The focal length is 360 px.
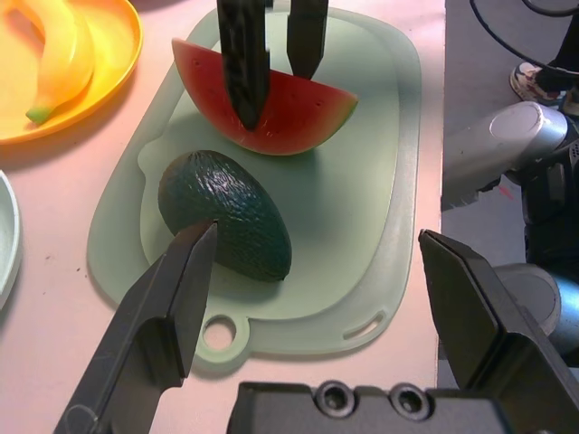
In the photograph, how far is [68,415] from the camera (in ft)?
0.20

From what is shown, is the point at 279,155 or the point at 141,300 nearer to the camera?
the point at 141,300

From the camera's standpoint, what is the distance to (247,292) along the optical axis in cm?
20.4

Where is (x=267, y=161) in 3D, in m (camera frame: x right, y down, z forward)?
(-0.016, -0.041, 0.255)

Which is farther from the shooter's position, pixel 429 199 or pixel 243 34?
pixel 429 199

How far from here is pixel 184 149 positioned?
0.847 ft

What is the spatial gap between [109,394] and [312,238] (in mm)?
168

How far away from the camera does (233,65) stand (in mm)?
179

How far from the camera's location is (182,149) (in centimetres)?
25.8

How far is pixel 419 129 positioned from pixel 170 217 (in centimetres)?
19.1

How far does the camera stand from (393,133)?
10.45 inches

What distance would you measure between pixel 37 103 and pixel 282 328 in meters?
0.24

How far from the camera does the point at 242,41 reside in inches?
6.60

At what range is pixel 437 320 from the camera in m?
0.11

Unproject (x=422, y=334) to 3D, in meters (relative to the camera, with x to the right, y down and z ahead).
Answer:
(0.073, 0.063, 0.195)

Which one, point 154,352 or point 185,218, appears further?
point 185,218

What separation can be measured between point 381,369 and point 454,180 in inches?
13.91
